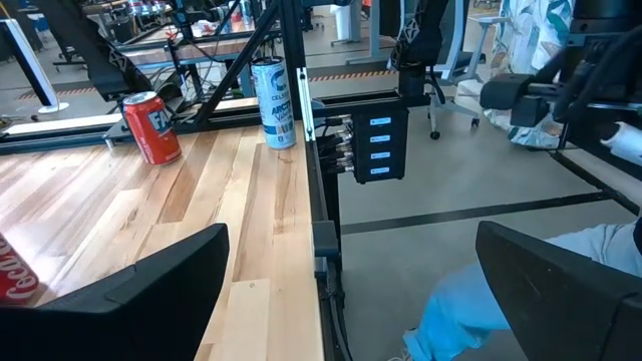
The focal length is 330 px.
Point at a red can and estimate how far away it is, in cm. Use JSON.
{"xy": [145, 111], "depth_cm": 54.6}
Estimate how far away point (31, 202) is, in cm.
54.0
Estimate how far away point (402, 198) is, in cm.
187.2
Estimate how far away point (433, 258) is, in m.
1.483
